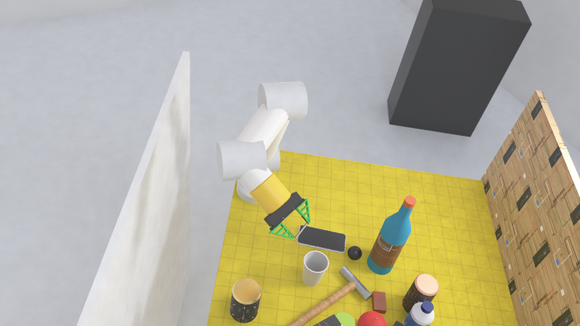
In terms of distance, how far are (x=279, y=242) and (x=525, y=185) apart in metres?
0.747

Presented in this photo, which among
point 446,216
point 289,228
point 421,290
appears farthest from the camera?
point 446,216

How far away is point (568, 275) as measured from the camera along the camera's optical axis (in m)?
1.250

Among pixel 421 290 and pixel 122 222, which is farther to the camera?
pixel 421 290

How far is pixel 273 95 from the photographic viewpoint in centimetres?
119.4

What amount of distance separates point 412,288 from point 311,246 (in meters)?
0.319

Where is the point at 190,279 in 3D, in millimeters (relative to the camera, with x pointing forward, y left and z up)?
(2384, 462, -540)

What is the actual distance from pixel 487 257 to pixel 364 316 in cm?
50.8

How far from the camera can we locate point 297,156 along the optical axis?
5.835ft

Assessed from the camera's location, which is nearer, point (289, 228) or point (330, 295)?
point (330, 295)

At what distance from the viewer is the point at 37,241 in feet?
7.899

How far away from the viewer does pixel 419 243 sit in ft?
5.224

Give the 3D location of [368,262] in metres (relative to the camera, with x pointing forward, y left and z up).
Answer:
(1.502, -0.230, -0.293)

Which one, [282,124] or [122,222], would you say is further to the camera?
[282,124]

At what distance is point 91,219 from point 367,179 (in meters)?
1.485

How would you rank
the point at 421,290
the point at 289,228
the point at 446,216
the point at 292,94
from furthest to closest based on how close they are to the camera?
the point at 446,216, the point at 289,228, the point at 421,290, the point at 292,94

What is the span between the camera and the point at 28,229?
2.443 m

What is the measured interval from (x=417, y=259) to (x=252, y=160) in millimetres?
687

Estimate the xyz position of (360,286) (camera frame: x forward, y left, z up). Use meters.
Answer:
(1.427, -0.195, -0.345)

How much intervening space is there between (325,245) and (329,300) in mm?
190

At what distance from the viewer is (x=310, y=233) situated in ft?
5.084

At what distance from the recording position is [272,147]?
1.398m

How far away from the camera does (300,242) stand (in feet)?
4.994
